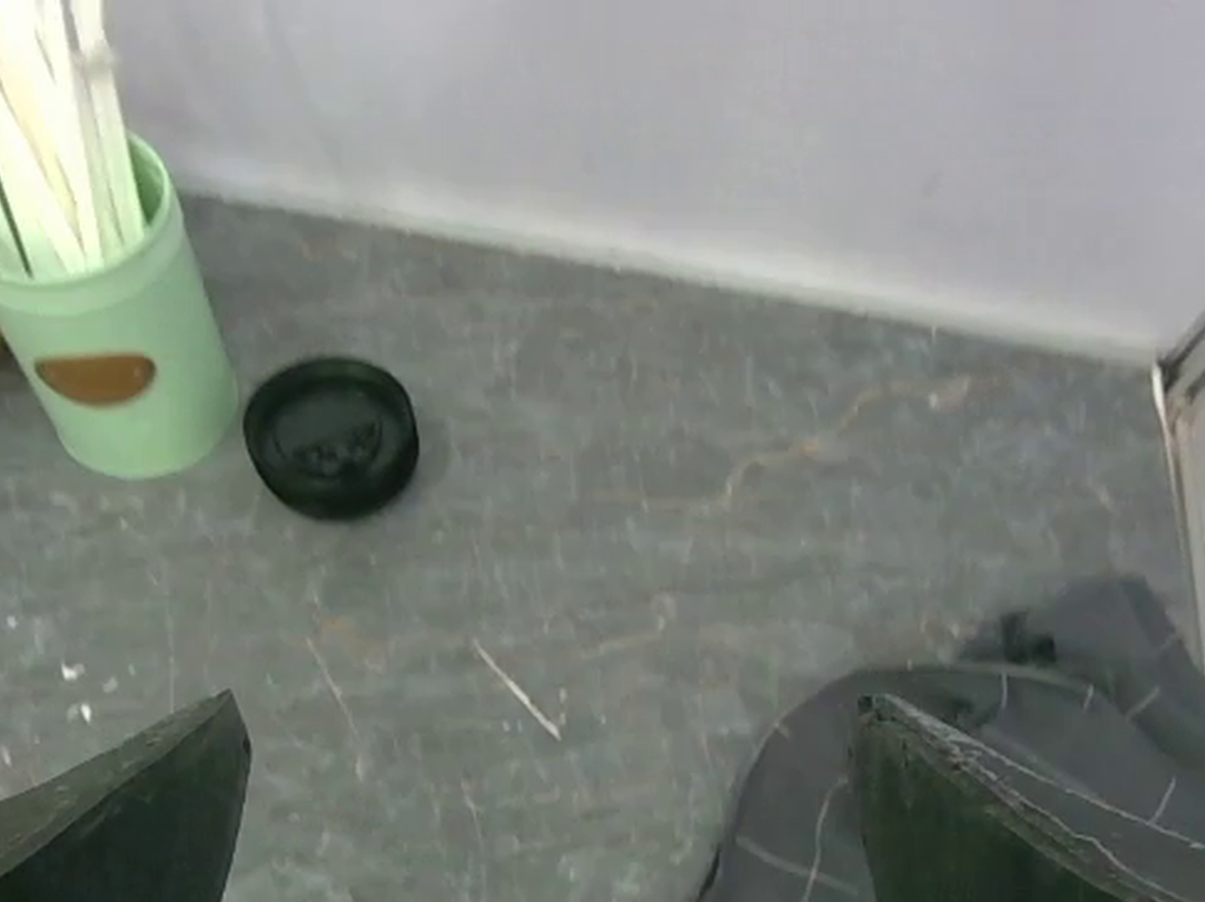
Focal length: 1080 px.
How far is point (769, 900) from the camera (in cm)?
50.9
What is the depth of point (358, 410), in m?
0.606
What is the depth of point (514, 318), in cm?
68.7
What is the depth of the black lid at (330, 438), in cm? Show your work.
True size ≈ 9.0 cm
Edges: (255, 458), (413, 418)
Apparent size = √((413 - 255)² + (458 - 418)²) = 163 px
Depth = focal length × true size / apparent size = 1080 × 9.0 / 163 = 59.6 cm
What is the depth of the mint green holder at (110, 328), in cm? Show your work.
True size ≈ 9.8 cm
Edges: (8, 342), (202, 280)
Apparent size = √((202 - 8)² + (342 - 280)²) = 204 px
Depth = focal length × true size / apparent size = 1080 × 9.8 / 204 = 51.9 cm
